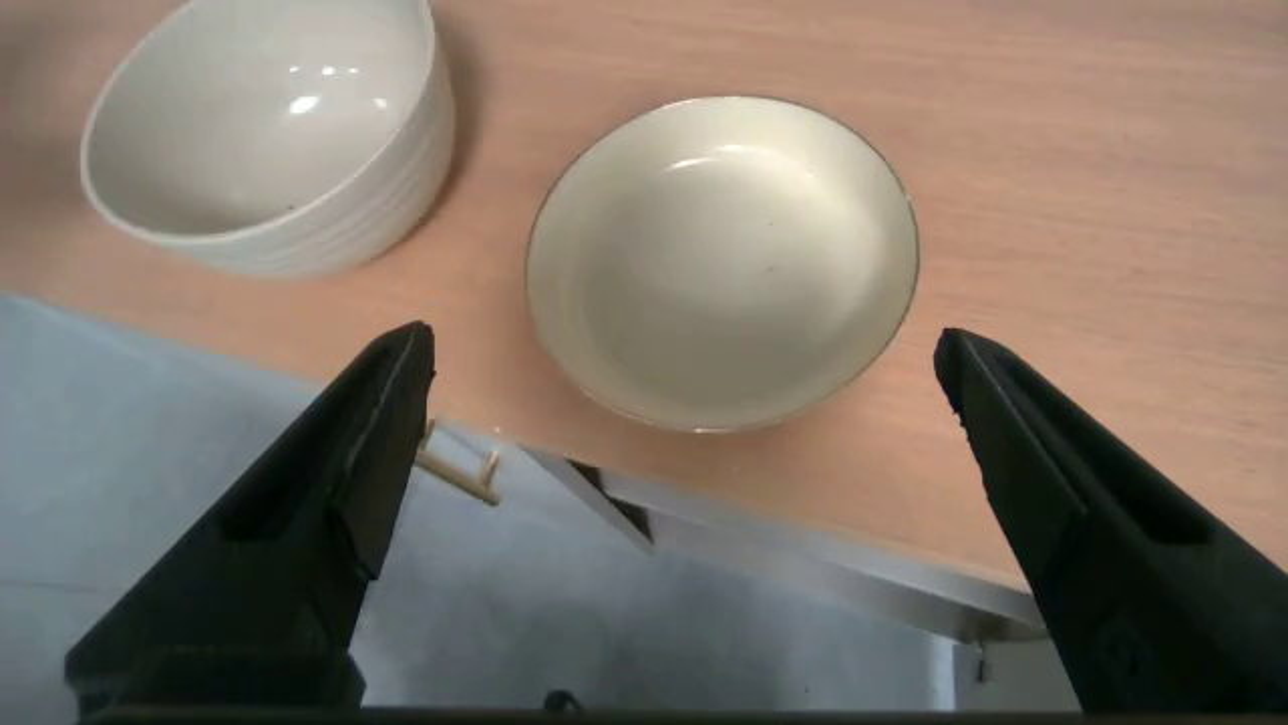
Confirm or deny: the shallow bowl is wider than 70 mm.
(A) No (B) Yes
(B)
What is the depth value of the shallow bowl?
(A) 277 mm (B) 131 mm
(A)
